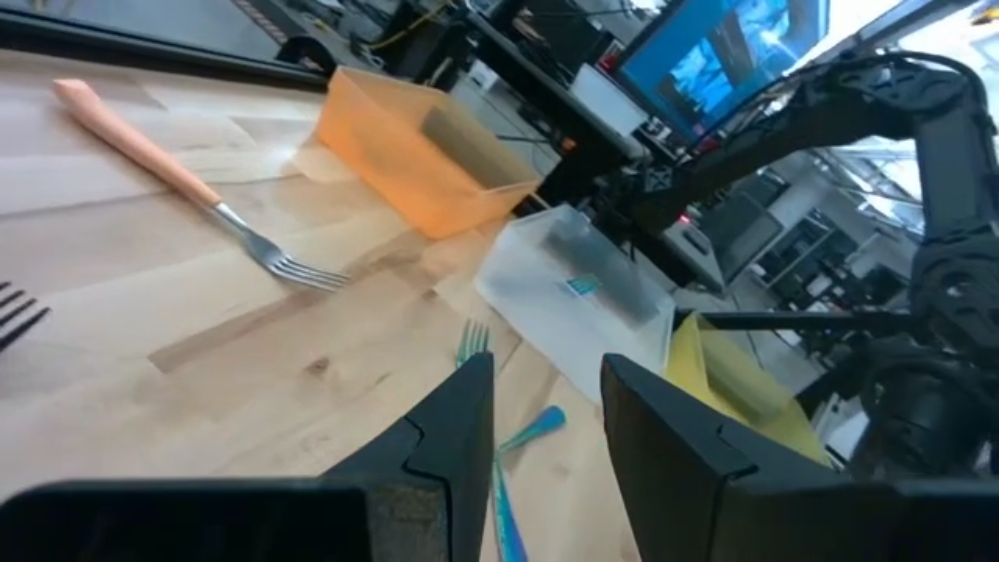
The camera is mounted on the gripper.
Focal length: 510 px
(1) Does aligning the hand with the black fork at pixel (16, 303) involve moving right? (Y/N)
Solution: N
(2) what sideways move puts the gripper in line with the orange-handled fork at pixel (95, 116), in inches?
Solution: 9.9 inches left
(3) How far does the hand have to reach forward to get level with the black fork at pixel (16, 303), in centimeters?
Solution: Approximately 7.6 centimeters
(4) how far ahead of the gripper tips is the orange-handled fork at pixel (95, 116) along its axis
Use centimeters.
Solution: Approximately 21.5 centimeters
